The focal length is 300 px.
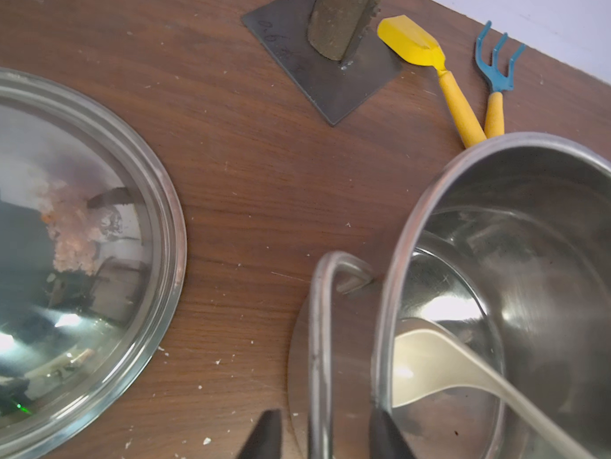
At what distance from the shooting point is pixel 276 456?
0.271ft

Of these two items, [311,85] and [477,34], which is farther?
[477,34]

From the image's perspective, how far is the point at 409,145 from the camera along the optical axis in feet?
1.302

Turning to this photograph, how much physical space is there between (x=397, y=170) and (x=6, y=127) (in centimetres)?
37.5

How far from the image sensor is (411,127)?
411mm

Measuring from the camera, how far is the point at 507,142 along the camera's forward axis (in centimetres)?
15.5

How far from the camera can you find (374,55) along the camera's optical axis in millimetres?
409

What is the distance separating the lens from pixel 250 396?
0.813ft

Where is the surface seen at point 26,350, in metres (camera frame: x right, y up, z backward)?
(-0.190, -0.078, -0.213)

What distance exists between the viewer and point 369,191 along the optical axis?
1.157 feet

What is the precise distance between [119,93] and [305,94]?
0.189 m

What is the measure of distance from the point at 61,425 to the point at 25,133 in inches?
8.21

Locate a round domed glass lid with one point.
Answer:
(57, 142)

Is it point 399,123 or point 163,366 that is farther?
point 399,123

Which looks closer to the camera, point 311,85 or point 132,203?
point 132,203

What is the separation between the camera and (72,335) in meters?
0.223

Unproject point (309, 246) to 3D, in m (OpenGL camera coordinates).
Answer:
(0.005, -0.017, -0.304)

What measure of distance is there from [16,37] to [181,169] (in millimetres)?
171
